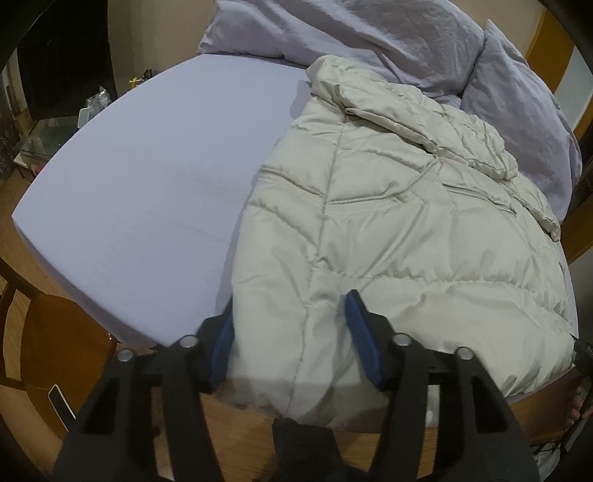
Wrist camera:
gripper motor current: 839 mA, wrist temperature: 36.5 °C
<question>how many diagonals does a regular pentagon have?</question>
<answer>a regular pentagon has five diagonals.</answer>
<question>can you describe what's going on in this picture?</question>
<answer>a cream puffer jacket is laid out on a bed with a pale lavender sheet, with matching pillows behind it. two black gripper fingers with blue pads are at the near edge of the bed, right by the jacket. part of a wooden chair shows on the left, over a wood floor.</answer>
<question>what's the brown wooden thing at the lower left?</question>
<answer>it's a wooden chair, only partly in view.</answer>
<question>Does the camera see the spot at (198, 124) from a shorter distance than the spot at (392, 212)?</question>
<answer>no</answer>
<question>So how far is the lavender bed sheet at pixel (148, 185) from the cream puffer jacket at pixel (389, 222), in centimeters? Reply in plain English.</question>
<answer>Best guess: 19.3 centimeters.</answer>
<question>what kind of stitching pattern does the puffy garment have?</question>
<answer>quilted, with stitched seams</answer>
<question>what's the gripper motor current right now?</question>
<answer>839 mA</answer>
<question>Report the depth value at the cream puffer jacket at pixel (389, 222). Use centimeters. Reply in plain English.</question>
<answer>Around 14.3 centimeters.</answer>
